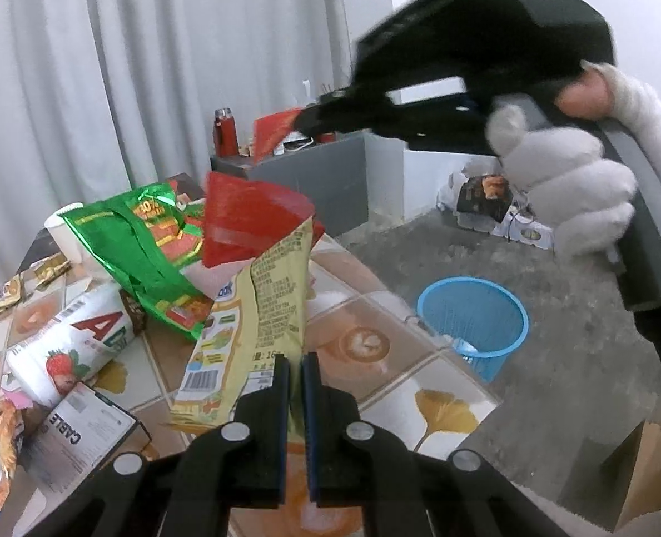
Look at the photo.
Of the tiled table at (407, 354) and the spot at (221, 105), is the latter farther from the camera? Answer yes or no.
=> Yes
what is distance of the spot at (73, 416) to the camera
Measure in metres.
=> It's roughly 0.18 metres from the lens.
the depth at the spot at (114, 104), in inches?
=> Approximately 34 inches.
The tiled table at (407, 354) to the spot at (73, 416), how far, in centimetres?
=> About 27 centimetres, straight-line.
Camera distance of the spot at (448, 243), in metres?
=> Around 1.36 metres.
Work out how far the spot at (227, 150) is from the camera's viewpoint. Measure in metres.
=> About 1.24 metres.
